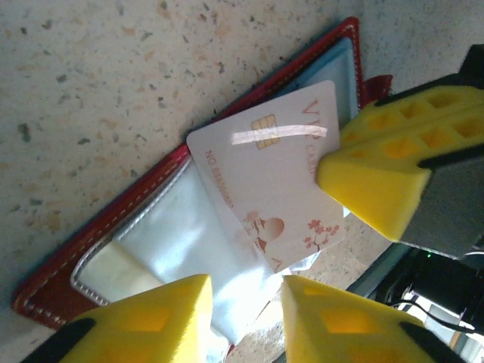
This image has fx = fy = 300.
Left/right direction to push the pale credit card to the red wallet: left.
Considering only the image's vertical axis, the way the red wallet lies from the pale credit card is down.
